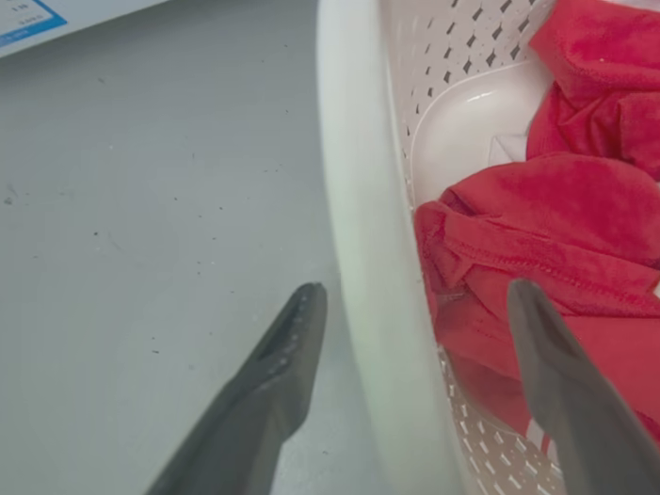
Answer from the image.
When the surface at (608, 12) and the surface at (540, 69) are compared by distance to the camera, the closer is the surface at (608, 12).
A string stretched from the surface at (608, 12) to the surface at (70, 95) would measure 28 cm.
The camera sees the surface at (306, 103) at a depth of 26 cm.
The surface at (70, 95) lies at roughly 28 cm from the camera.
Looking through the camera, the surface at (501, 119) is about 23 cm away.
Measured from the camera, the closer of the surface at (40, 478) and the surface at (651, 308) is the surface at (651, 308).
